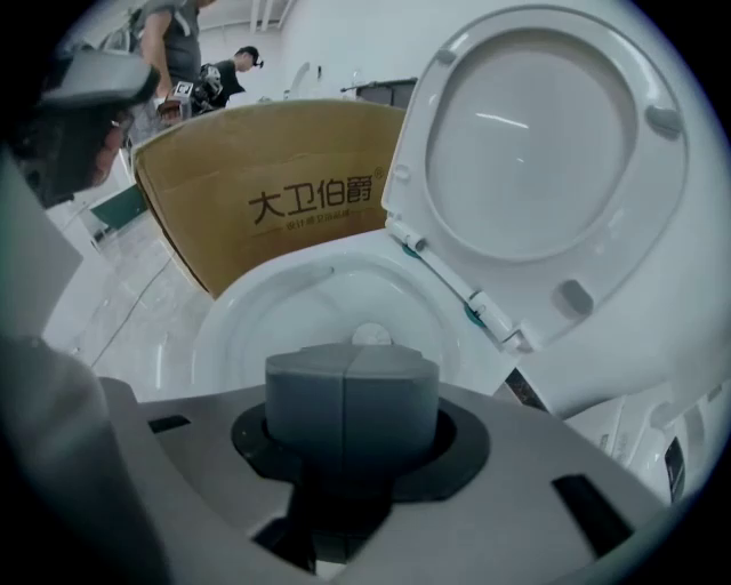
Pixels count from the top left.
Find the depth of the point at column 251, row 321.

251 mm

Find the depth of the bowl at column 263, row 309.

270 mm

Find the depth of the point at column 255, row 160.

284 mm

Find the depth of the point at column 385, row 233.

364 mm

